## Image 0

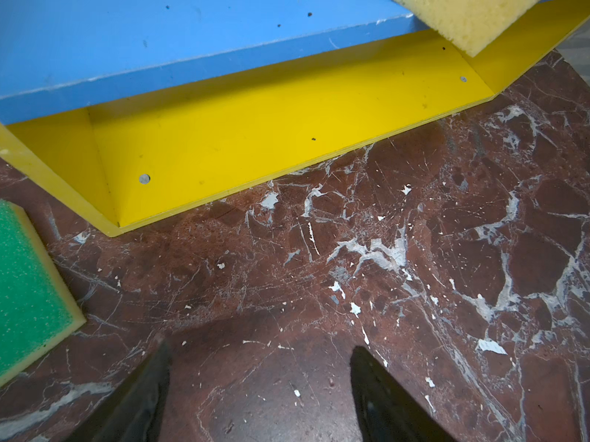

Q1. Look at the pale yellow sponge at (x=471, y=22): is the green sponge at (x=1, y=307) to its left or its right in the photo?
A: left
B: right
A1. A

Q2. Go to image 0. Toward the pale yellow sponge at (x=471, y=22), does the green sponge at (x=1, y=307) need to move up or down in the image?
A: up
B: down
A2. A

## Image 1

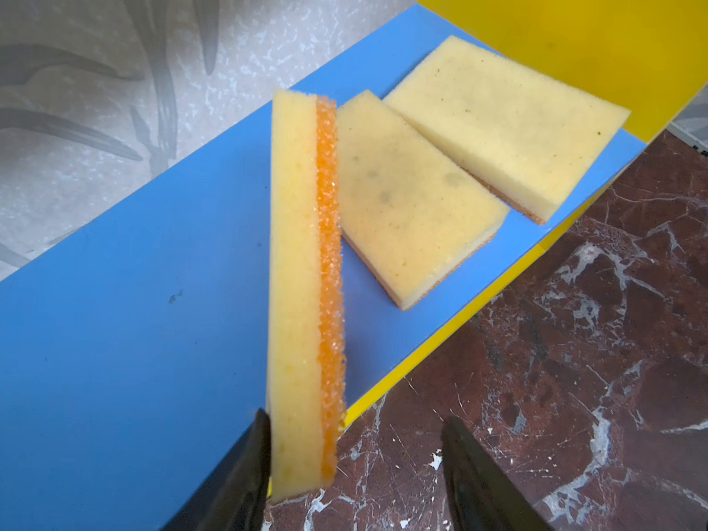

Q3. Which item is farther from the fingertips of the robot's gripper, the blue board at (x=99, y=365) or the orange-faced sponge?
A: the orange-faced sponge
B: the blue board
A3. B

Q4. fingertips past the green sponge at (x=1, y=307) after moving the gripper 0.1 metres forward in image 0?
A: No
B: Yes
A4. B

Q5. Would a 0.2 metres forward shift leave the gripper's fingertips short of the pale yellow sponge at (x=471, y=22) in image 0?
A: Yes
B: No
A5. B

